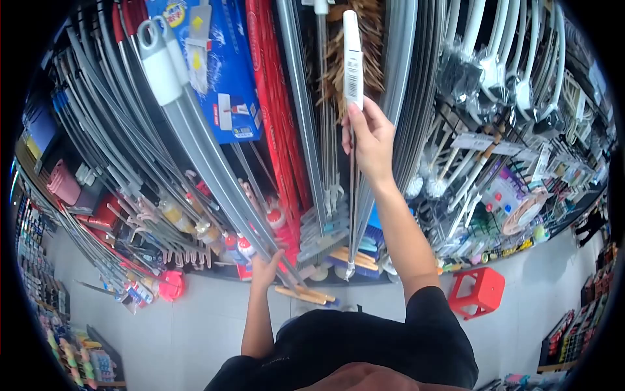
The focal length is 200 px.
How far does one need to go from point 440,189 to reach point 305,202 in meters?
0.642

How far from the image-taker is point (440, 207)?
0.742m

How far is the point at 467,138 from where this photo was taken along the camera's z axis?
0.920ft

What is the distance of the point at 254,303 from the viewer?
1.390 feet

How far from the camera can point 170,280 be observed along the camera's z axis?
56.07 inches

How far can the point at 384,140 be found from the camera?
0.261 meters

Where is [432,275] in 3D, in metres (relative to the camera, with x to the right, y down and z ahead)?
(0.232, 0.160, 0.338)

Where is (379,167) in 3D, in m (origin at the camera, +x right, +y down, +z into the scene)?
(0.087, -0.041, 0.275)

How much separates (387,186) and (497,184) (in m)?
0.799

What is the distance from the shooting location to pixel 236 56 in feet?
0.969

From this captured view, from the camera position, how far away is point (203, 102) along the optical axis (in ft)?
1.172

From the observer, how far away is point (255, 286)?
1.440ft

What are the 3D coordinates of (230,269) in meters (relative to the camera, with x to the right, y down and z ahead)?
(-0.697, 0.583, 1.418)

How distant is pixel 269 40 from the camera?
0.375m
